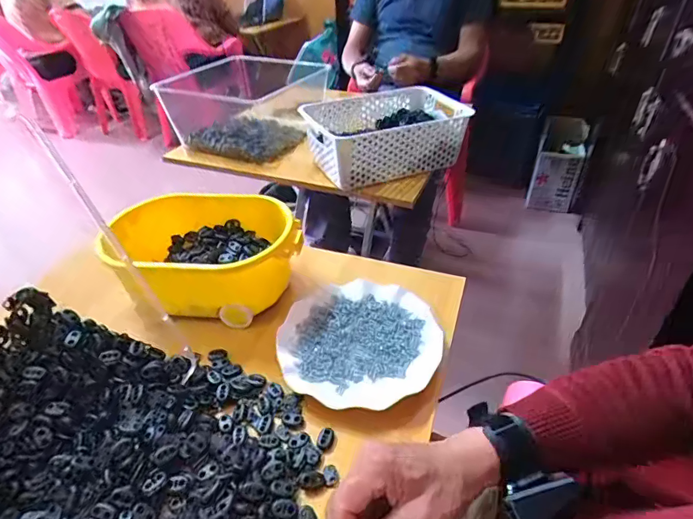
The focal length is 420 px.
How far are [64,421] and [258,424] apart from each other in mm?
180

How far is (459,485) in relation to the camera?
0.309 m

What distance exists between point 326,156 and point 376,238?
672mm

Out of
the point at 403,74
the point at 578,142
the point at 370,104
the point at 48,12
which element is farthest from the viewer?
the point at 48,12

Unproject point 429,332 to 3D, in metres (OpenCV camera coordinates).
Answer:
(0.096, 0.085, 0.488)

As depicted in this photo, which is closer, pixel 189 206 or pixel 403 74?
pixel 189 206

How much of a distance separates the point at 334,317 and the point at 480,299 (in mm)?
889

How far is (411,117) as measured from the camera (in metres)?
0.959

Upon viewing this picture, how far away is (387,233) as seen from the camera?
1.418m

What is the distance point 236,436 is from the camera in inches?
16.12

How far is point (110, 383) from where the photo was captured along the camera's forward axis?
1.395ft

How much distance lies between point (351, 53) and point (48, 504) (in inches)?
57.71

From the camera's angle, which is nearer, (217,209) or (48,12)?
(217,209)

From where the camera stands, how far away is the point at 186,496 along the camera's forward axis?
0.363 metres

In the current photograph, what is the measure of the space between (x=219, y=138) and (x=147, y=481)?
76.1cm

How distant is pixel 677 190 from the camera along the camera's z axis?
0.702 metres

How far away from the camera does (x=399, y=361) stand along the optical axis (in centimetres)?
46.6

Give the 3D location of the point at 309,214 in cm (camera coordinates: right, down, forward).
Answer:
(-11.9, -14.8, 136.3)

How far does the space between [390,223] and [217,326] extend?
0.932 metres

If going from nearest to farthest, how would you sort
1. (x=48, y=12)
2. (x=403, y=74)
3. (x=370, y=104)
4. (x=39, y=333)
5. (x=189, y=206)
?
1. (x=39, y=333)
2. (x=189, y=206)
3. (x=370, y=104)
4. (x=403, y=74)
5. (x=48, y=12)

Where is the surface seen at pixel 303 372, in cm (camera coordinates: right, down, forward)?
(-4.6, 12.2, 44.9)

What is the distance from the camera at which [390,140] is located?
76.6 cm

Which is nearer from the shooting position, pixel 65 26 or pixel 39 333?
pixel 39 333
